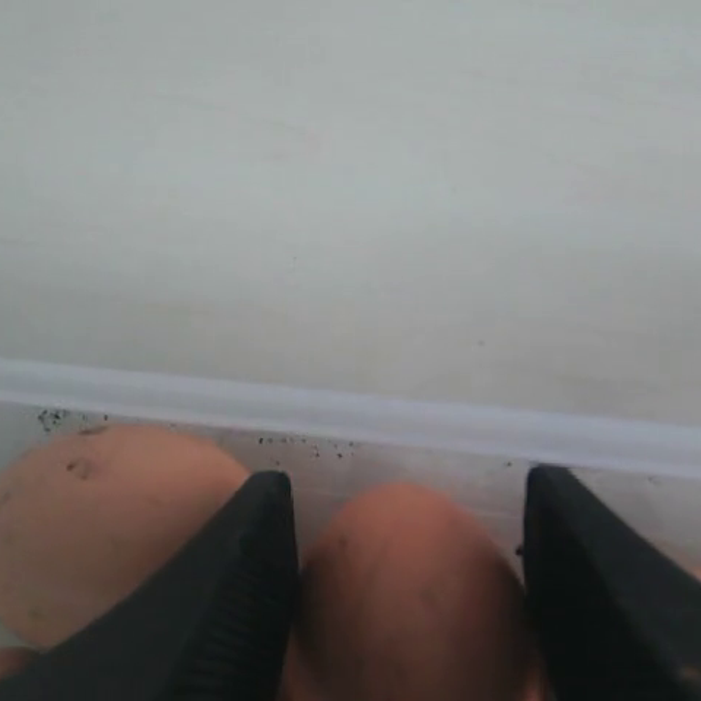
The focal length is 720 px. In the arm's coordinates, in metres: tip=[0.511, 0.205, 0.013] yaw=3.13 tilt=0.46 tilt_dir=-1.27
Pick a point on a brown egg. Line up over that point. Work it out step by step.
Brown egg: at (95, 507)
Where the gripper would land: (428, 489)
Error right in the image ≈ -0.052 m
Error up in the image ≈ 0.001 m
Image right, in the arm's axes = (cos(yaw), sin(yaw)) = (cos(3.13), sin(3.13)) = (-1.000, 0.012)
Image up, in the arm's axes = (-sin(yaw), cos(yaw)) = (-0.012, -1.000)
Move = error right × image right + error up × image up = -0.052 × (-1.000, 0.012) + 0.001 × (-0.012, -1.000) = (0.052, -0.002) m
Goal = tip + move = (0.511, 0.205) + (0.052, -0.002) = (0.563, 0.203) m
Length of the move = √(0.052² + (-0.002)²) = 0.052 m
Already lined up (within 0.02 m)? 0.052 ≥ 0.02, so no
